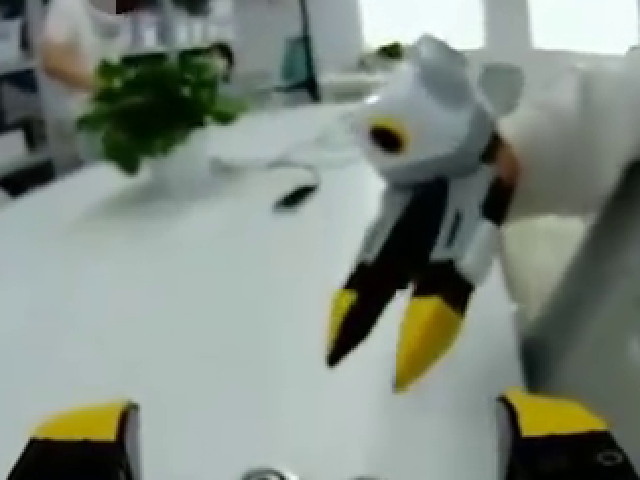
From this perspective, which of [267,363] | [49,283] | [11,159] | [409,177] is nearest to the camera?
[409,177]

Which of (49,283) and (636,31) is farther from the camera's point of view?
(636,31)

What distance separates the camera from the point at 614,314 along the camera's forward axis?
0.277 meters

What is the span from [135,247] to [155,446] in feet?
1.359

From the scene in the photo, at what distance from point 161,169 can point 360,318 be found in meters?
0.710

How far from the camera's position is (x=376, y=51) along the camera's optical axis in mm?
3938

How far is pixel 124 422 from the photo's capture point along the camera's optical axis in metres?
0.094

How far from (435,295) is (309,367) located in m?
0.187

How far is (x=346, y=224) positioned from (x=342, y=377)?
0.323 m

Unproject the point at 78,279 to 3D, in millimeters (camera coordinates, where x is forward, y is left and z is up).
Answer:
(552, 346, -63)

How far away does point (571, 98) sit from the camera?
0.881ft

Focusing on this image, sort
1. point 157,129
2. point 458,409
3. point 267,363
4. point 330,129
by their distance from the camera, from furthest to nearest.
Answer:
point 330,129 > point 157,129 > point 267,363 > point 458,409

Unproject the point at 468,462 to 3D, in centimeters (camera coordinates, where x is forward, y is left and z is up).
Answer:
(25.6, -10.1, -15.3)

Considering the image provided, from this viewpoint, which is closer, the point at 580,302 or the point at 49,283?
the point at 580,302

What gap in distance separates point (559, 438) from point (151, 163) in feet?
2.915

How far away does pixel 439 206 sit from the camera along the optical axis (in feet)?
0.904

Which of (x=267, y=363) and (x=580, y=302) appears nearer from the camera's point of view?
(x=580, y=302)

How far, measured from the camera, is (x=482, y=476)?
9.55 inches

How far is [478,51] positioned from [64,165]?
4509mm

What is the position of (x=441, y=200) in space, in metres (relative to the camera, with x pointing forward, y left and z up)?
(0.273, -0.079, 0.025)

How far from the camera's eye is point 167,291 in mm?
508

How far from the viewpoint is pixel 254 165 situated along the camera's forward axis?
39.98 inches

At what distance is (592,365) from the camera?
0.283 m
